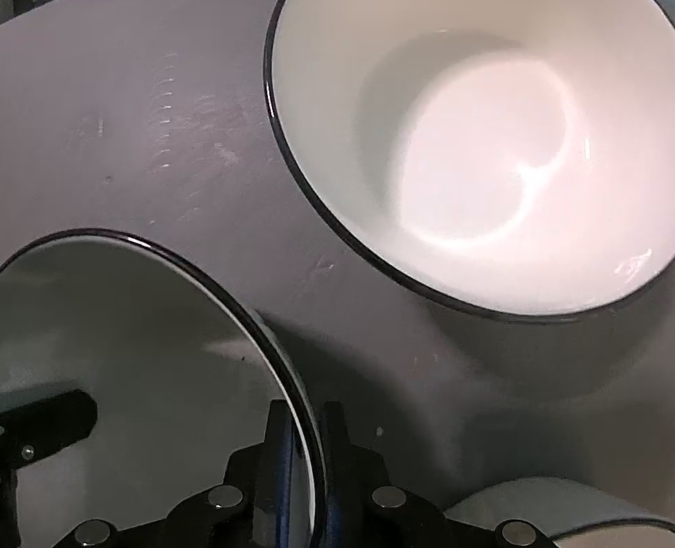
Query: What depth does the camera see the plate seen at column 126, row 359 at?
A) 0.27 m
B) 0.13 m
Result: B) 0.13 m
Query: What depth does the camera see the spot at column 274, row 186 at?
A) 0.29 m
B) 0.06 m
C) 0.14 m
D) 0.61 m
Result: C) 0.14 m
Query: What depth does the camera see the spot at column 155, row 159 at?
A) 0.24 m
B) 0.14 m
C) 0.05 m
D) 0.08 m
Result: B) 0.14 m
